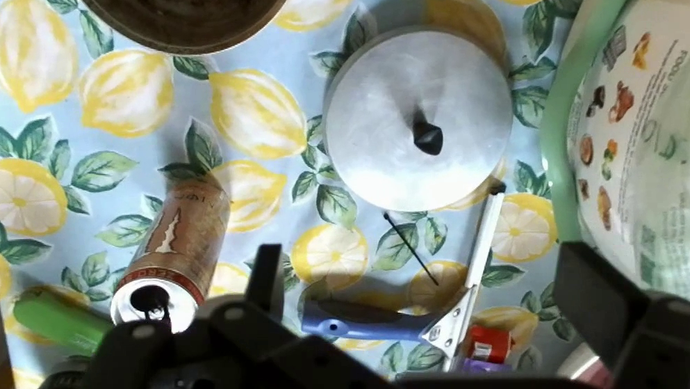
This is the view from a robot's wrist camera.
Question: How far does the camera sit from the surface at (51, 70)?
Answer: approximately 15.4 inches

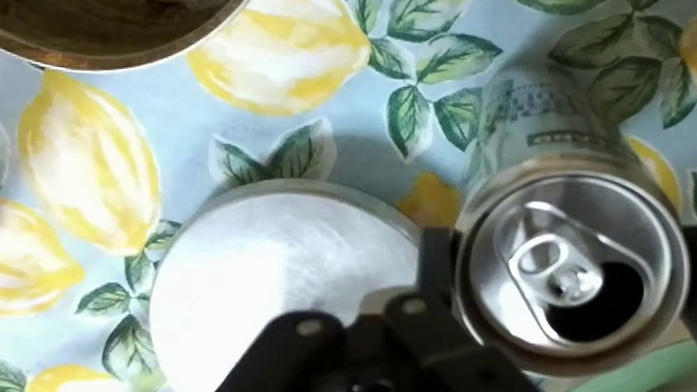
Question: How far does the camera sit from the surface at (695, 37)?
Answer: approximately 10.2 inches

